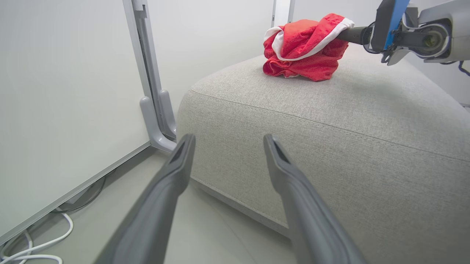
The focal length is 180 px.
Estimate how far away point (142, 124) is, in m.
0.609
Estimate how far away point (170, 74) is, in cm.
65.7
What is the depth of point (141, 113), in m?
0.595
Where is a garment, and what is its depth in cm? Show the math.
Position in the image: (304, 50)
Edge pixels: (264, 40), (345, 50)
Span in pixels = √((345 − 264)² + (50 − 40)²) = 82 px
Actual span ≈ 15.0 cm
Distance = focal length × actual span ÷ span in pixels = 180 × 15.0 ÷ 82 = 32.9 cm
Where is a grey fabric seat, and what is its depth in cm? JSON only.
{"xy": [371, 127], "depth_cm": 23.6}
